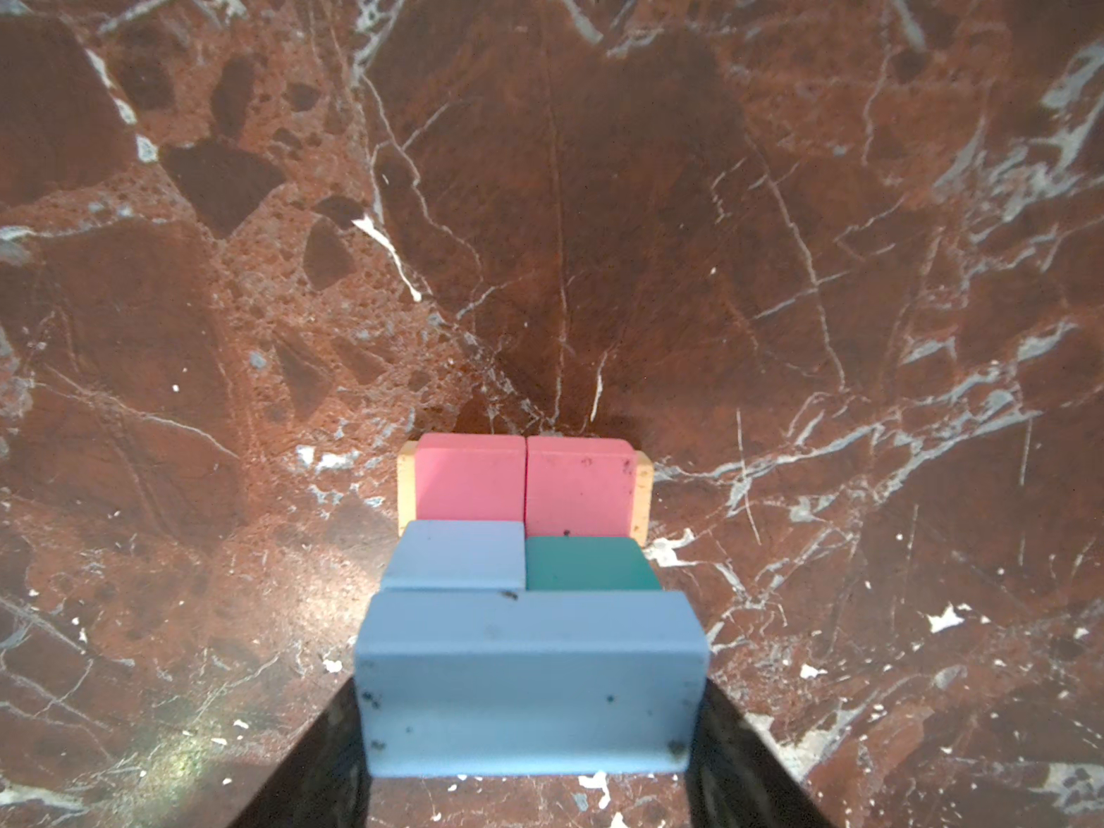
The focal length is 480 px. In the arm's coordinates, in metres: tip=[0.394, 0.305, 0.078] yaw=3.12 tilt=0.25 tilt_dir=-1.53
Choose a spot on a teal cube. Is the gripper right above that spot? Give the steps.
Teal cube: pixel (589, 564)
Going straight down, the gripper lands at: (518, 698)
Offset right in the image ≈ 0.017 m
Offset up in the image ≈ 0.016 m
Image right, in the arm's axes = (cos(yaw), sin(yaw)) = (cos(3.12), sin(3.12)) = (-1.000, 0.022)
Image up, in the arm's axes = (-sin(yaw), cos(yaw)) = (-0.022, -1.000)
Move = offset right × image right + offset up × image up = 0.017 × (-1.000, 0.022) + 0.016 × (-0.022, -1.000) = (-0.017, -0.016) m
New position = tip + move = (0.394, 0.305) + (-0.017, -0.016) = (0.377, 0.289) m
Distance to move = √((-0.017)² + (-0.016)²) = 0.023 m
Lined up (within 0.02 m)? 0.023 ≥ 0.02, so no
